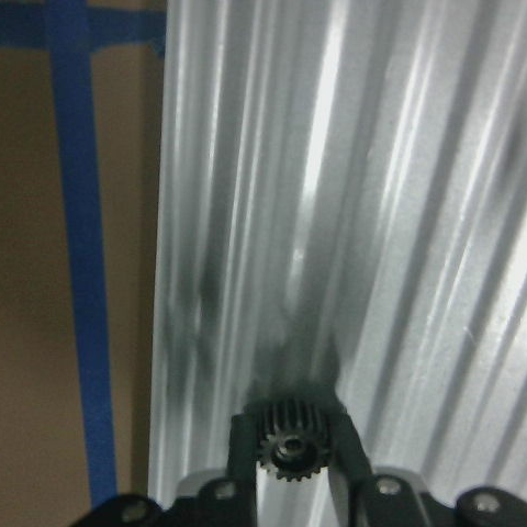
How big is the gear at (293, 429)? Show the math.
Physical span ≈ 2.3 cm
Edges: (292, 399), (295, 479)
Span in the image = √((295 − 292)² + (479 − 399)²) = 80 px
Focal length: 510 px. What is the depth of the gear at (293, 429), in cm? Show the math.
Depth = focal length × physical span ÷ span in the image = 510 × 2.3 ÷ 80 = 14.7 cm
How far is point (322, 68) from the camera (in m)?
0.12
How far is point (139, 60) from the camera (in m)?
0.12
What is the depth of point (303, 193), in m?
0.13
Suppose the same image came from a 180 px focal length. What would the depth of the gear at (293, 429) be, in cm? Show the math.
Depth = focal length × physical span ÷ span in the image = 180 × 2.3 ÷ 80 = 5.2 cm
